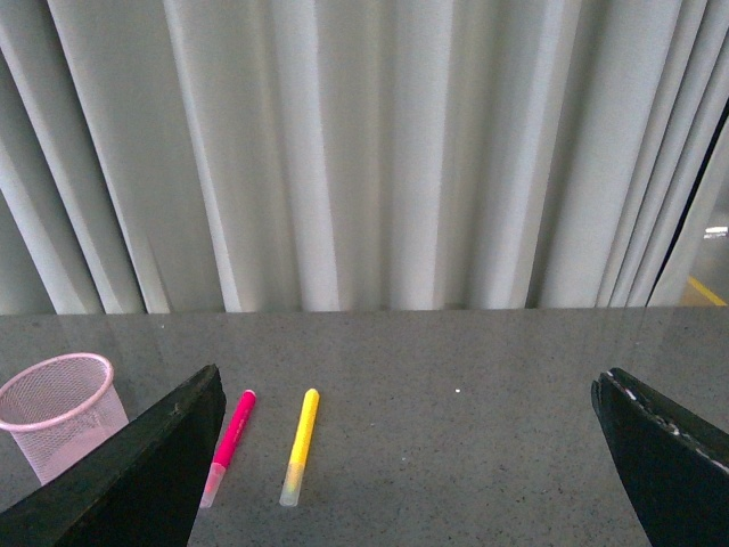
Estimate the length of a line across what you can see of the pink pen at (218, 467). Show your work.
Real span ~ 13.2 cm
Edges: (200, 508), (252, 391)
Apparent span = sqrt((252 - 200)**2 + (508 - 391)**2) = 128 px
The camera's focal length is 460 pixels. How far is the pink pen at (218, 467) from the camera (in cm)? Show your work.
Depth = focal length * real span / apparent span = 460 * 13.2 / 128 = 47.4 cm
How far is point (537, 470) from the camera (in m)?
0.42
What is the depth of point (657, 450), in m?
0.08
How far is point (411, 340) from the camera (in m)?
0.60
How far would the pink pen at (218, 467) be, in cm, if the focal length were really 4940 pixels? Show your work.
Depth = focal length * real span / apparent span = 4940 * 13.2 / 128 = 509.4 cm
